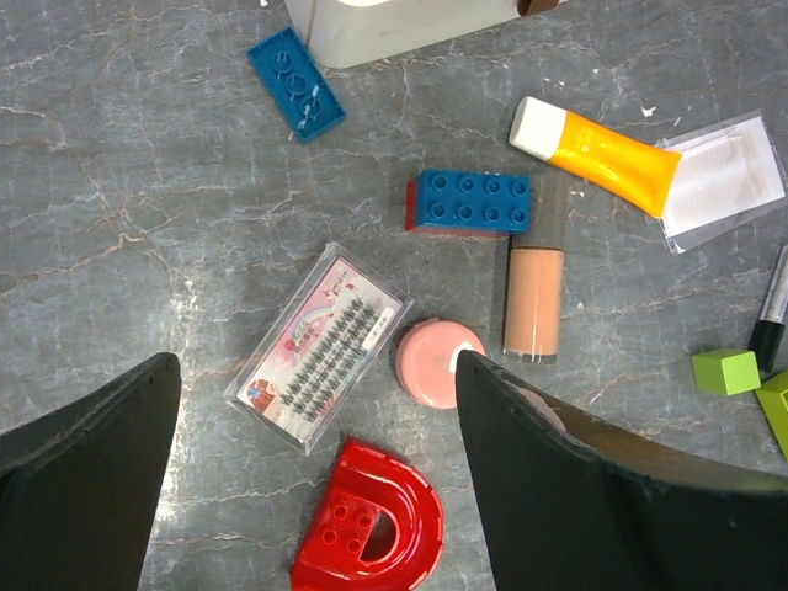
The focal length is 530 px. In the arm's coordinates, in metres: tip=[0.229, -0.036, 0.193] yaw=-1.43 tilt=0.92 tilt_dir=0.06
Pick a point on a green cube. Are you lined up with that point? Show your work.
Green cube: pixel (725, 366)
Going straight down, the gripper lands at: (287, 337)
Error right in the picture ≈ 0.282 m
Error up in the picture ≈ -0.024 m
Picture right, in the arm's axes = (cos(yaw), sin(yaw)) = (cos(-1.43), sin(-1.43)) = (0.140, -0.990)
Picture up, in the arm's axes = (-sin(yaw), cos(yaw)) = (0.990, 0.140)
Move = error right × picture right + error up × picture up = 0.282 × (0.140, -0.990) + (-0.024) × (0.990, 0.140) = (0.016, -0.283) m
Goal = tip + move = (0.229, -0.036) + (0.016, -0.283) = (0.245, -0.319) m
Distance to move = √(0.016² + (-0.283)²) = 0.283 m
Lined up (within 0.02 m)? 0.283 ≥ 0.02, so no
